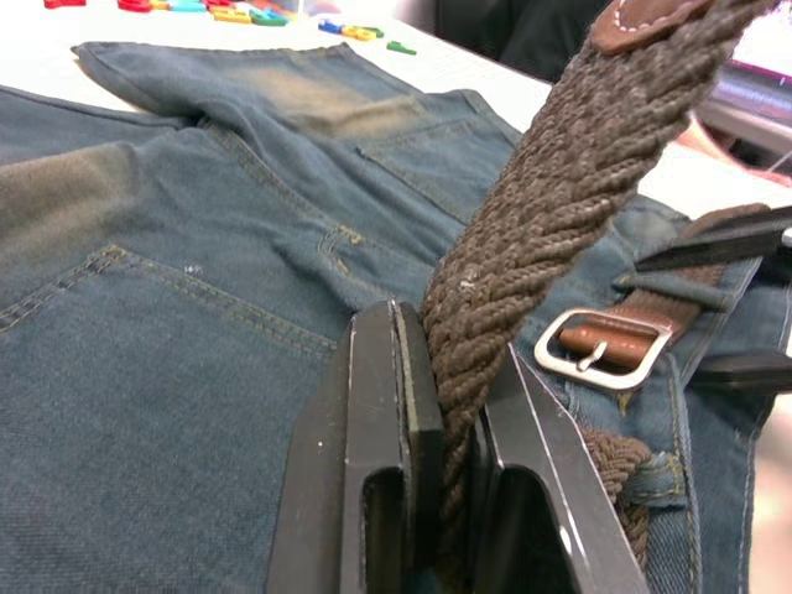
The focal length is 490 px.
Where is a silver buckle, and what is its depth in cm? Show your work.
Position in the image: (578, 370)
Edge pixels: (541, 335), (655, 361)
Size in pixels = sqrt((655 - 541)^2 + (361 - 335)^2) = 117 px
Physical size ≈ 4.7 cm
Depth = focal length * physical size / size in pixels = 490 * 4.7 / 117 = 19.7 cm
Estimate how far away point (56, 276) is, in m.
0.197
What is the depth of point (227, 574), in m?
0.127
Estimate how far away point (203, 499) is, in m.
0.141
